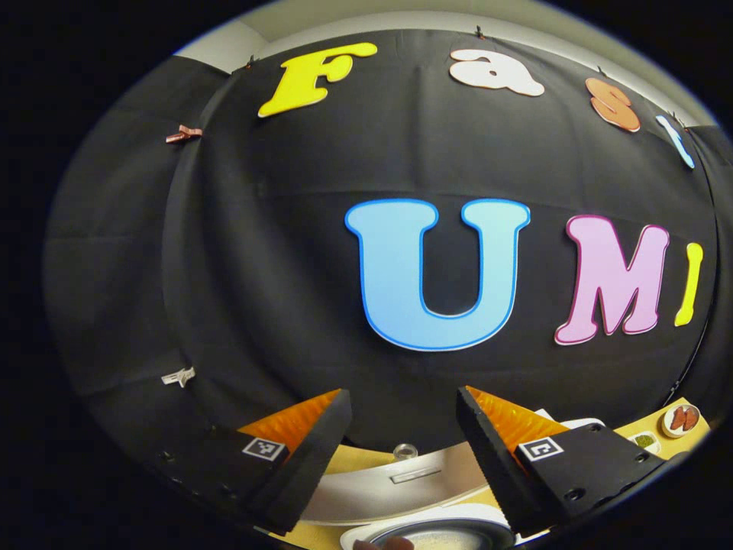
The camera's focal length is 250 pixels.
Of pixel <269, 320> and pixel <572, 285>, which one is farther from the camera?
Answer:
pixel <269, 320>
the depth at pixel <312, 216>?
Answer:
about 0.449 m
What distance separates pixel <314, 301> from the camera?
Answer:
about 0.469 m
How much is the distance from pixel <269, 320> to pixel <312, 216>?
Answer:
about 0.259 m
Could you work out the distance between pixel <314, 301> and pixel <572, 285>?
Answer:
about 0.518 m
